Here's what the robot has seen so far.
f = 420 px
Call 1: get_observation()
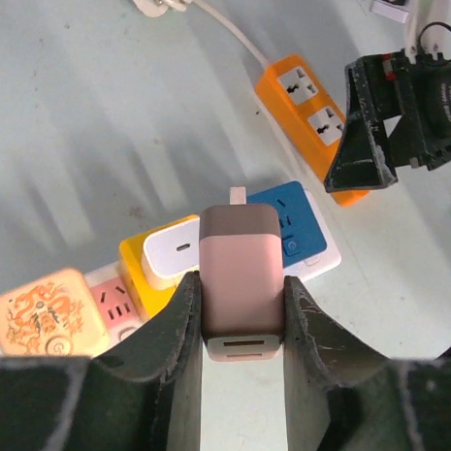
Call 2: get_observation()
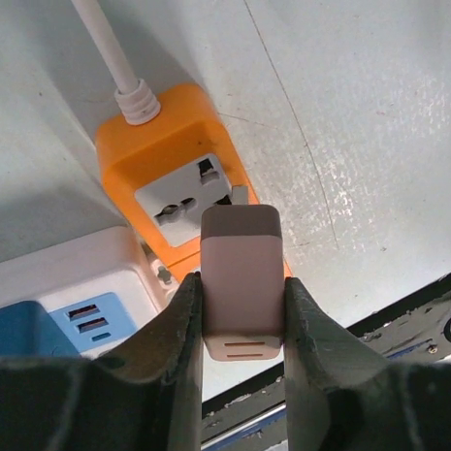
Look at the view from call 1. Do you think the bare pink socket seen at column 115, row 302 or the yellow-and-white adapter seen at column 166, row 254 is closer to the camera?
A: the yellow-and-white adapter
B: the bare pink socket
A
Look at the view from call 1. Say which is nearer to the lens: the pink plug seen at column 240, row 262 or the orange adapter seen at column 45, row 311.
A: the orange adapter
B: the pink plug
B
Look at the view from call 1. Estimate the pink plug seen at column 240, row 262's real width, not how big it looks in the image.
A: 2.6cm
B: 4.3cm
A
